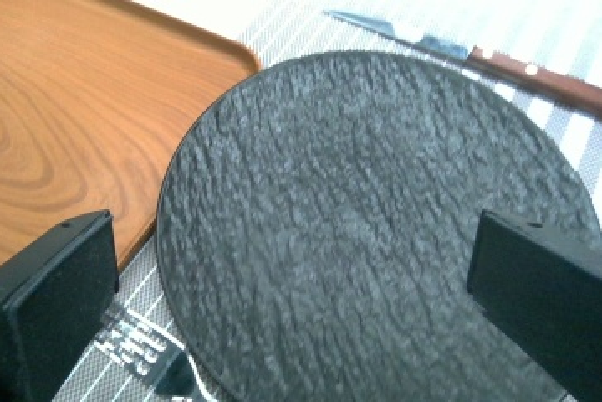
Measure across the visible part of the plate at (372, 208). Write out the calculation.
Real span ≈ 20.8 cm
Edge pixels: (158, 226), (599, 226)
Span in the image = 599 − 158 = 441 px
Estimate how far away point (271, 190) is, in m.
0.197
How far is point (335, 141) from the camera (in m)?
0.208
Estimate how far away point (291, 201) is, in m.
0.194
